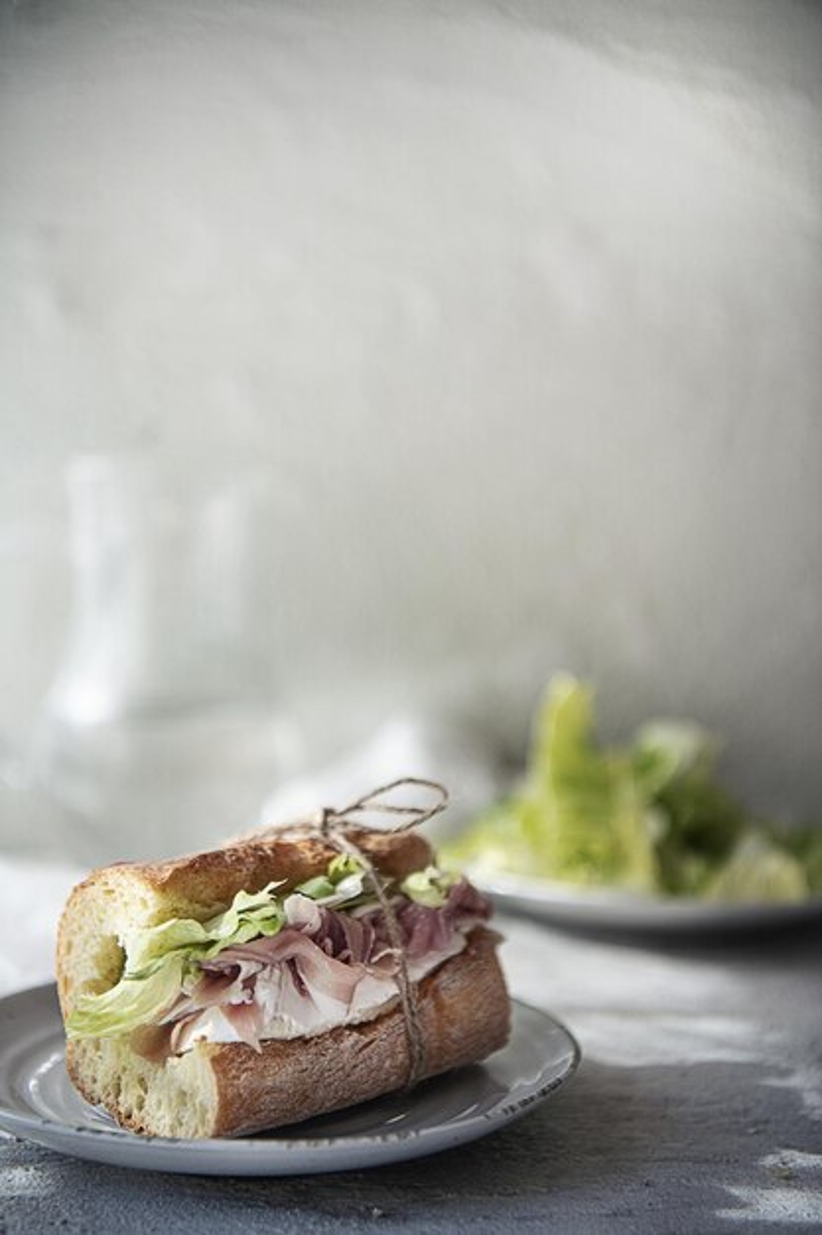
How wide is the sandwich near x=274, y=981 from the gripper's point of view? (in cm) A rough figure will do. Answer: About 9 cm.
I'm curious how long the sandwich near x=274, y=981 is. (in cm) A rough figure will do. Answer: Roughly 13 cm at its longest.
